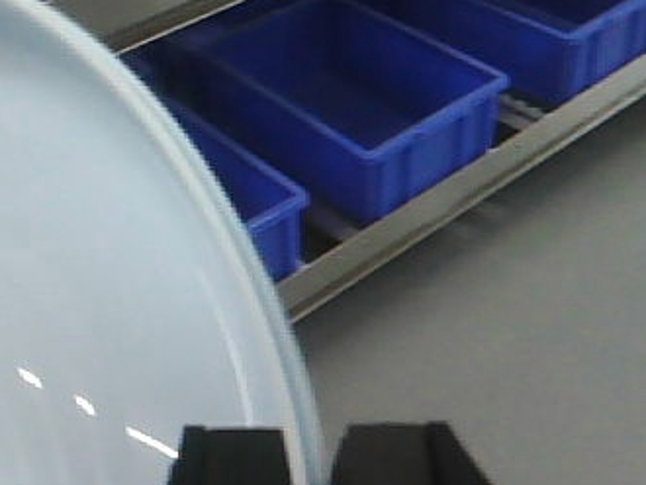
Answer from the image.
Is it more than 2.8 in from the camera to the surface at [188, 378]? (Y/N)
Y
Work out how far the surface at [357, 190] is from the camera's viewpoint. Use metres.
around 1.572 m
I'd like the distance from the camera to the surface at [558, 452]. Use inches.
around 58.3 in
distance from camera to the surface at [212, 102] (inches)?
around 69.2 in
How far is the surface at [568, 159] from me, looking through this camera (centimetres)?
around 218.2 cm
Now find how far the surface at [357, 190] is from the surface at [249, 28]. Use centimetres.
around 42.9 cm
